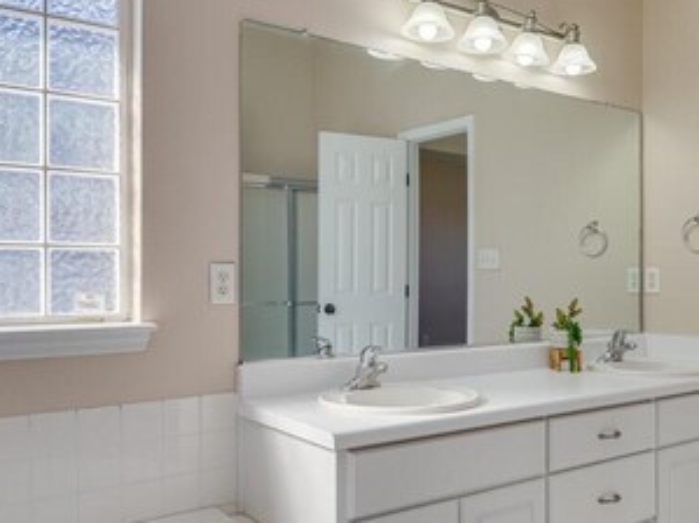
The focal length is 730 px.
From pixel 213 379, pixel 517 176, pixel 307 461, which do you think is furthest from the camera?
pixel 517 176

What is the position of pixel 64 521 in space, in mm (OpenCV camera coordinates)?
(-706, 652, 1861)

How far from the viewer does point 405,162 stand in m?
2.47

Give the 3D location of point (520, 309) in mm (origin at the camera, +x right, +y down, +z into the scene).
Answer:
(656, 184, 2736)

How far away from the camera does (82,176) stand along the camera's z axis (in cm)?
199

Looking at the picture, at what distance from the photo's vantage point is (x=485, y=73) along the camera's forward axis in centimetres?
267

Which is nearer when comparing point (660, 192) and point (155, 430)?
point (155, 430)

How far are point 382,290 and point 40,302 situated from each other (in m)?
1.01

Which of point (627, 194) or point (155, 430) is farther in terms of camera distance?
point (627, 194)

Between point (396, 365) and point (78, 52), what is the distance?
130cm

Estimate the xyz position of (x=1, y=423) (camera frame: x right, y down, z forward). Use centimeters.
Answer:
(-83, 39, 180)

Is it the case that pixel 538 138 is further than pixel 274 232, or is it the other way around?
pixel 538 138

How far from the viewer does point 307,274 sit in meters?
2.24

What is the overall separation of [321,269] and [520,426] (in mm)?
767

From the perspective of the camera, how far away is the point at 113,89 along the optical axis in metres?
2.03

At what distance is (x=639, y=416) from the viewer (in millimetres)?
2203

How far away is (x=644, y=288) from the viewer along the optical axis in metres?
3.10

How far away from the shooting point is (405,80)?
247 cm

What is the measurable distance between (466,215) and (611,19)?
3.85 feet

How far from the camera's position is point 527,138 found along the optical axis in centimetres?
279

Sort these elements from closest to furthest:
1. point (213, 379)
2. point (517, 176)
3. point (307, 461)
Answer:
point (307, 461)
point (213, 379)
point (517, 176)

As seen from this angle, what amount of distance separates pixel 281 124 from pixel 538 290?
123cm

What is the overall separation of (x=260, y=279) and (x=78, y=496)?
0.74 metres
